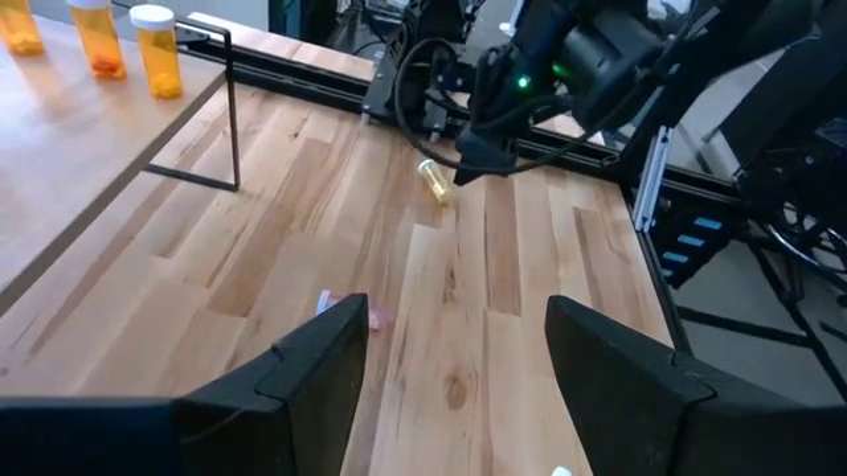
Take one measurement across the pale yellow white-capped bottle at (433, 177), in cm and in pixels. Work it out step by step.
Actual size ≈ 6.6 cm
Opposite edges: (423, 162), (449, 202)
Apparent size = √((449 − 423)² + (202 − 162)²) = 48 px
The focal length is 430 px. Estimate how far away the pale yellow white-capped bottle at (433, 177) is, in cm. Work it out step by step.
Depth = focal length × actual size ÷ apparent size = 430 × 6.6 ÷ 48 = 59.1 cm
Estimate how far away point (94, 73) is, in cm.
33.0
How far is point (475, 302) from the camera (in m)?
0.46
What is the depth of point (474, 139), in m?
0.41
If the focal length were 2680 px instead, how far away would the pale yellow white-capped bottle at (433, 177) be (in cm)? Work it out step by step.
Depth = focal length × actual size ÷ apparent size = 2680 × 6.6 ÷ 48 = 368.5 cm
